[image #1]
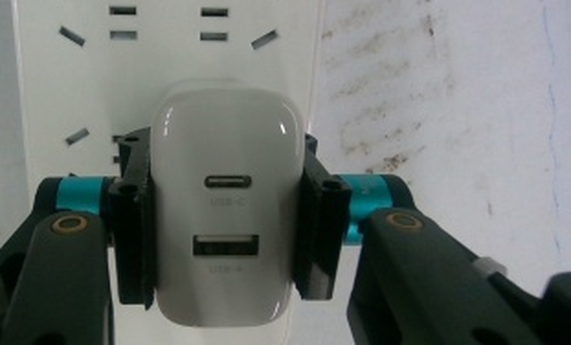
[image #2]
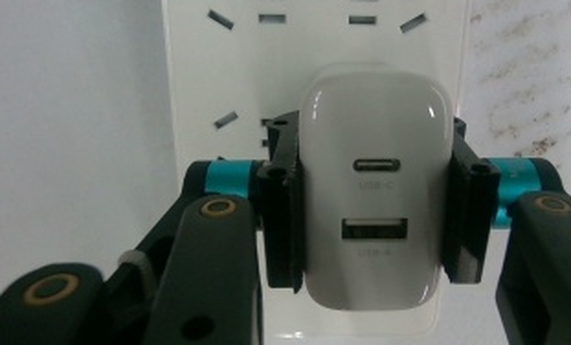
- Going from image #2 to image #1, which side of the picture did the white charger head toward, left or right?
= left
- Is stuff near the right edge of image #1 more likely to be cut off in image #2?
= yes
